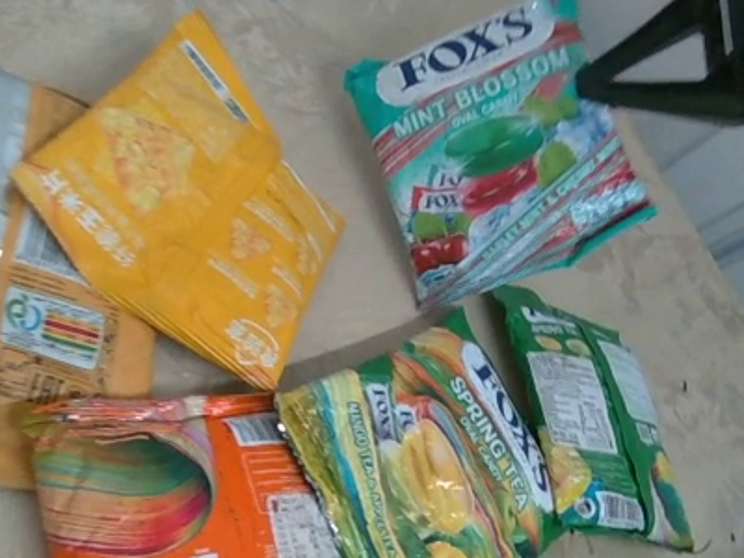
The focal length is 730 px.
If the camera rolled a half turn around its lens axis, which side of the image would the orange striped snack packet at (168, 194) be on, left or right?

right

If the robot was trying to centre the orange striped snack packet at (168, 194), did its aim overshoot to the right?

yes

